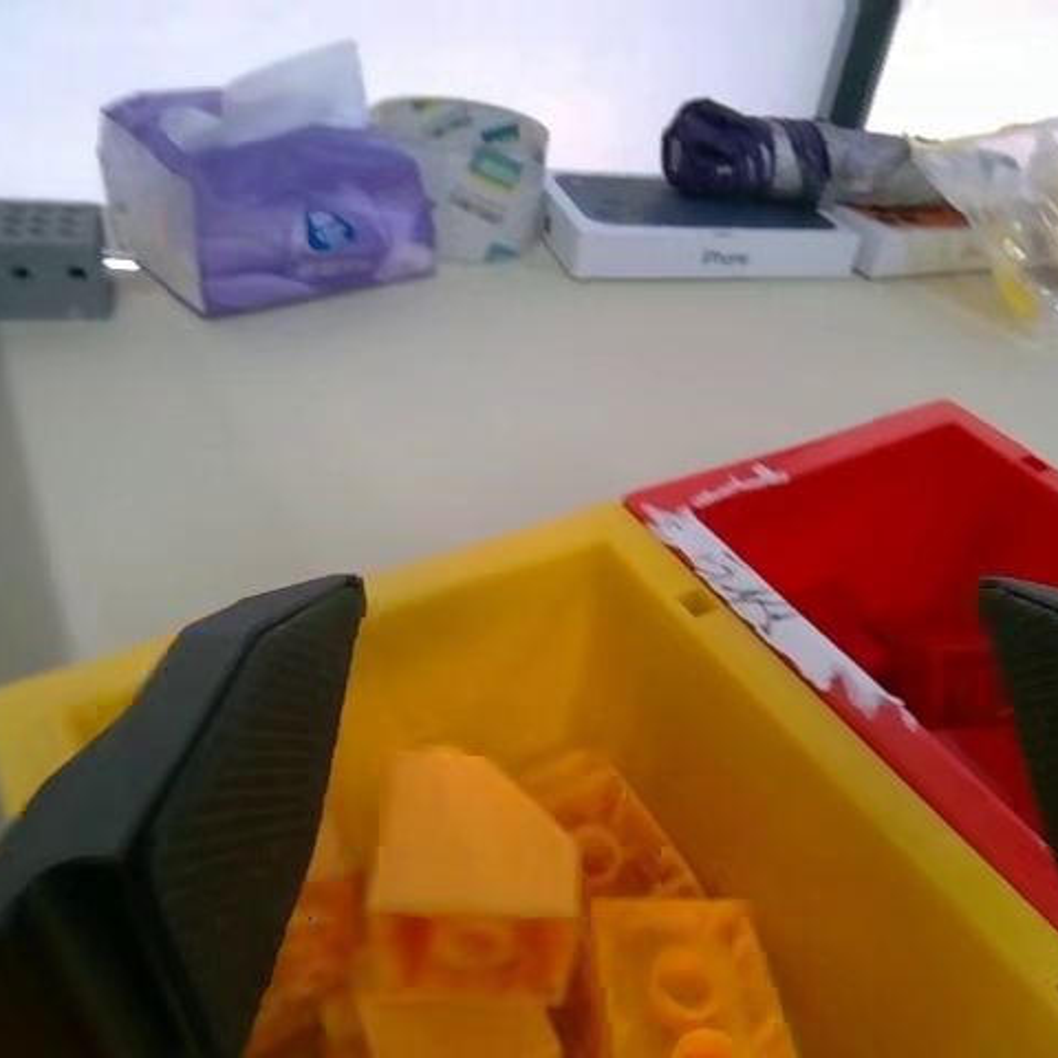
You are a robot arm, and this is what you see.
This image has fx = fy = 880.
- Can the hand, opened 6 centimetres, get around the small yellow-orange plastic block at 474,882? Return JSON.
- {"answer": true}
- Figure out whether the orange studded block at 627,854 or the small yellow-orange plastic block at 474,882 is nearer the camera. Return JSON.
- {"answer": "small yellow-orange plastic block"}
